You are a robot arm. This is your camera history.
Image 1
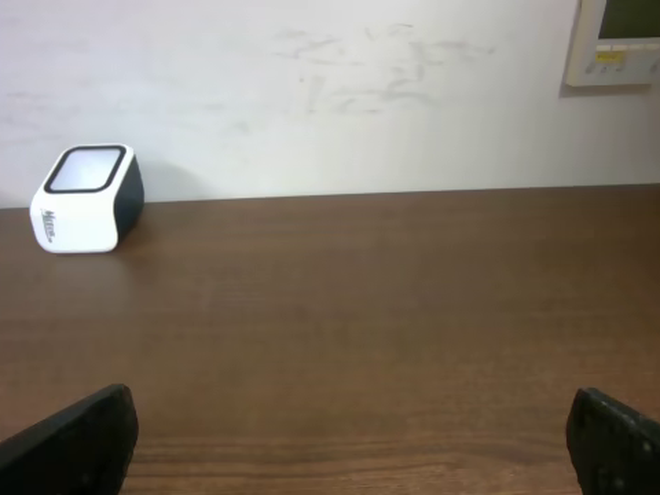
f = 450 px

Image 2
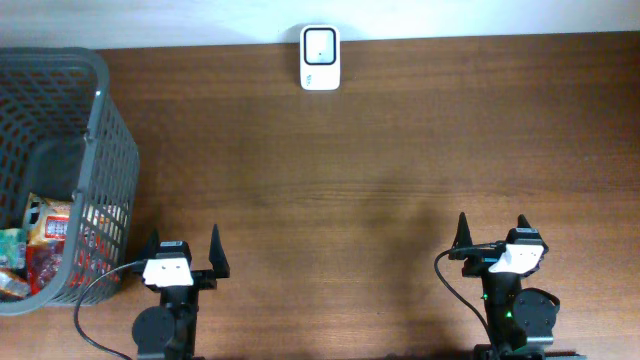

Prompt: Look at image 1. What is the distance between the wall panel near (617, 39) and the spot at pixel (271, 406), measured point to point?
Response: 60.3cm

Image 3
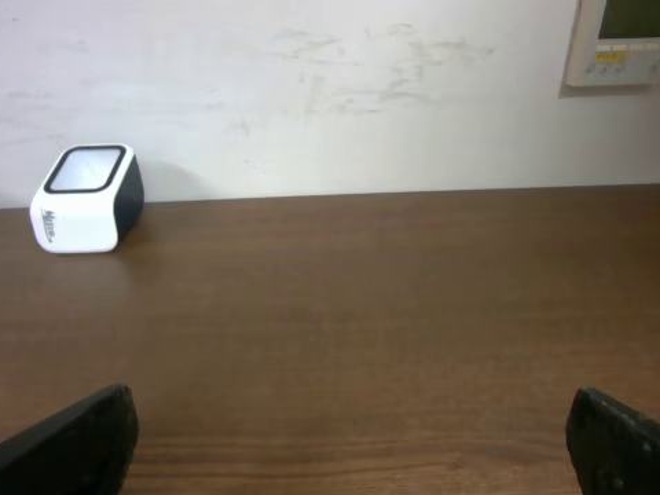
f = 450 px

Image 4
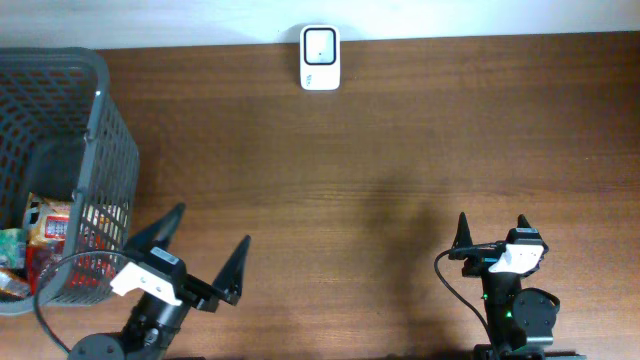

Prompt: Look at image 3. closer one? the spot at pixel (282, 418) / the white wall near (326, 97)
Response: The spot at pixel (282, 418)

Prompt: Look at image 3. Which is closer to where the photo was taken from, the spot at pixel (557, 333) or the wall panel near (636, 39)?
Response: The spot at pixel (557, 333)

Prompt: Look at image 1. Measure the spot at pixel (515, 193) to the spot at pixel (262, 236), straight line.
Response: 36.3cm

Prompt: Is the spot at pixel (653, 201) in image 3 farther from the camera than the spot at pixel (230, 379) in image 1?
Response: Yes

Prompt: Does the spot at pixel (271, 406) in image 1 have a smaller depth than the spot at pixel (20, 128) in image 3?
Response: Yes

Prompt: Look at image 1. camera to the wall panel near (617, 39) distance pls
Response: 54.7cm

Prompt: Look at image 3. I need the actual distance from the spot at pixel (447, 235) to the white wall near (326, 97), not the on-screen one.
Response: 23.6cm

